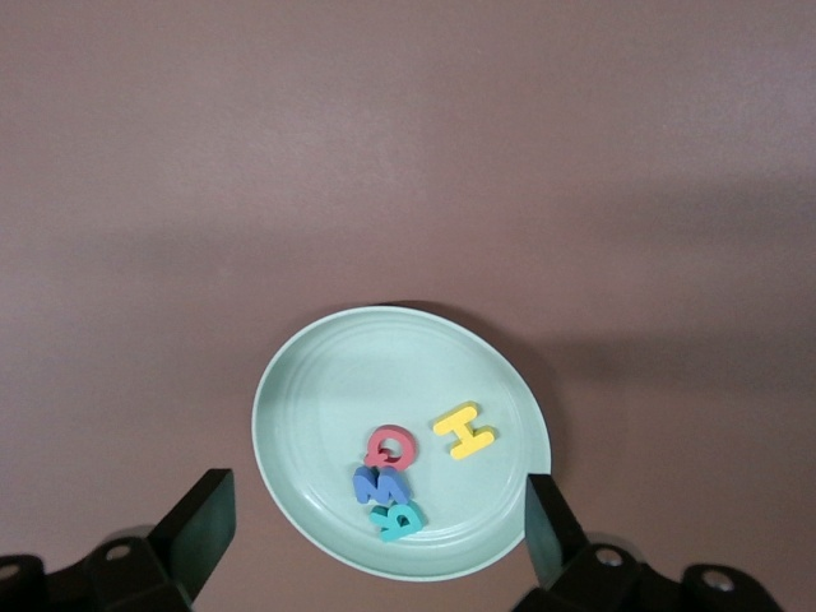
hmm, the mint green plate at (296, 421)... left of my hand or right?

left

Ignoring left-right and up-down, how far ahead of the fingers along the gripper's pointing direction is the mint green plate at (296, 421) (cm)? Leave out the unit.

18.7

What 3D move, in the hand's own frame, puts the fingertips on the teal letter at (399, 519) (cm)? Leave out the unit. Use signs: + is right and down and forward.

[0.1, 10.4, 18.1]

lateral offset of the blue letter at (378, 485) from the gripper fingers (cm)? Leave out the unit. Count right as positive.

-1.3

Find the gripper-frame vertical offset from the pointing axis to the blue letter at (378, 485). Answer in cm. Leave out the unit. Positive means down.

7.3

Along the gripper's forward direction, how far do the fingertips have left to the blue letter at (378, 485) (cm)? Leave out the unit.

17.0

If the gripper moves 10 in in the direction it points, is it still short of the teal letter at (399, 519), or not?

Nope.

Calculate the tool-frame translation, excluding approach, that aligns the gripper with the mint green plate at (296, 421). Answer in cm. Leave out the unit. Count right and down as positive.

[-7.3, 3.3]

